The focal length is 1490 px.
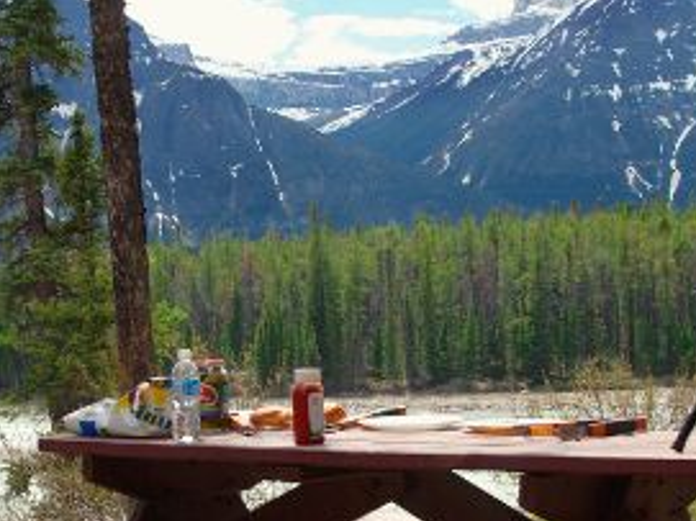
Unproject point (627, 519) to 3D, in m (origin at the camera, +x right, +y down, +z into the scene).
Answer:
(0.82, 0.76, 4.32)

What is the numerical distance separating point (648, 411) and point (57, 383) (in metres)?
10.1

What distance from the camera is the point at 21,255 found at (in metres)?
22.9

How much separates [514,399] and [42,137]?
4640cm

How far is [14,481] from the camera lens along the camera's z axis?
1327 cm

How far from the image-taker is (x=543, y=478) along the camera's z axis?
14.8 feet

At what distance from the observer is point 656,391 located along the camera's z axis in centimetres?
1646

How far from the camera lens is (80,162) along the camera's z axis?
73.6ft

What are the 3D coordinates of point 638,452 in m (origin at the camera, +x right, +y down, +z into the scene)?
(0.80, 0.53, 4.07)

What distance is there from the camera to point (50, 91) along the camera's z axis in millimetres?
22567

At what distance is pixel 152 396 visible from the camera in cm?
565

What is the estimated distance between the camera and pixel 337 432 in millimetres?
5479

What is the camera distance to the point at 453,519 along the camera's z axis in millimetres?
5053

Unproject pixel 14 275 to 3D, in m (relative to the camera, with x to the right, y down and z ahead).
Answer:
(-5.07, 0.24, 22.73)
